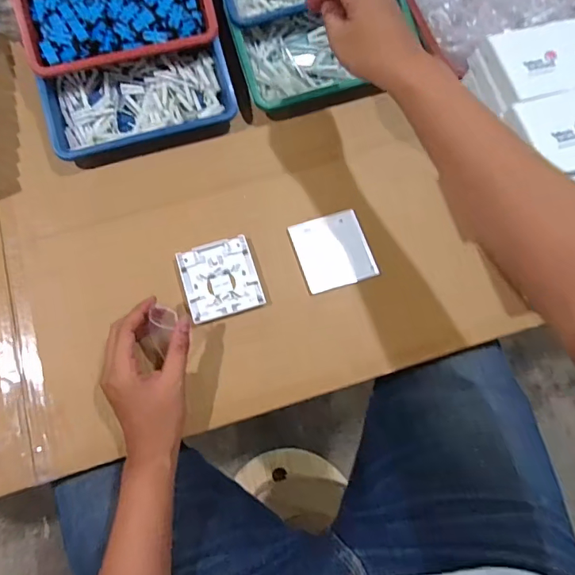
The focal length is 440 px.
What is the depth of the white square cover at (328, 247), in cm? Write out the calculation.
Edge pixels: (320, 216), (345, 286)
Physical span ≈ 8.9 cm
Span in the image = √((345 − 320)² + (286 − 216)²) = 74 px
Depth = focal length × physical span / span in the image = 440 × 8.9 / 74 = 52.9 cm
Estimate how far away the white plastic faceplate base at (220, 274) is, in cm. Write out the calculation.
Edge pixels: (182, 291), (256, 268)
Physical span ≈ 9.3 cm
Span in the image = √((256 − 182)² + (291 − 268)²) = 77 px
Depth = focal length × physical span / span in the image = 440 × 9.3 / 77 = 53.1 cm
